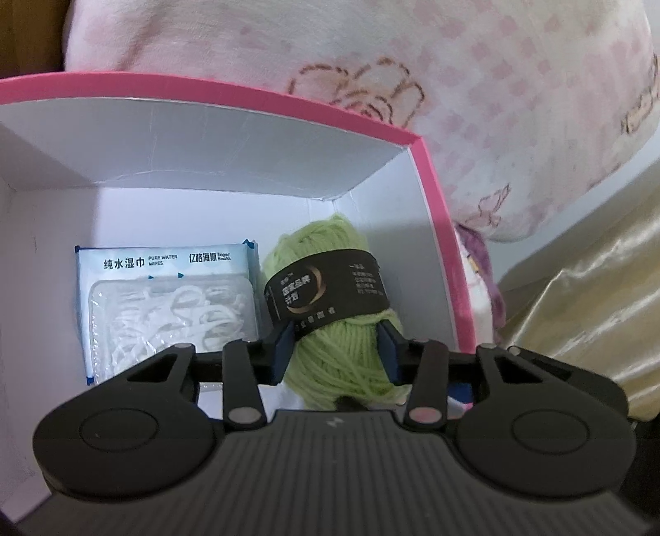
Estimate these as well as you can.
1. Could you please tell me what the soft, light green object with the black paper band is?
It is a ball of yarn.
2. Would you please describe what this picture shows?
A black two-jawed gripper reaches into a white box with a pink rim that holds some yarn, a packet of wipes and a clear plastic case, with flowered fabric behind it.
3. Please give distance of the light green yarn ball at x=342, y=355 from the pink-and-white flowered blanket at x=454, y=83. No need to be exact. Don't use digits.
Nineteen centimetres.
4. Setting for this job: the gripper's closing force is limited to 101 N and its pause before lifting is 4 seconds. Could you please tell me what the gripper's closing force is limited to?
101 N
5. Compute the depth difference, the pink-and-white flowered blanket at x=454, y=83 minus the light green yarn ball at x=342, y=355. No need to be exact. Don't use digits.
Four centimetres.
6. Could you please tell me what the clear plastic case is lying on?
The packet of wipes
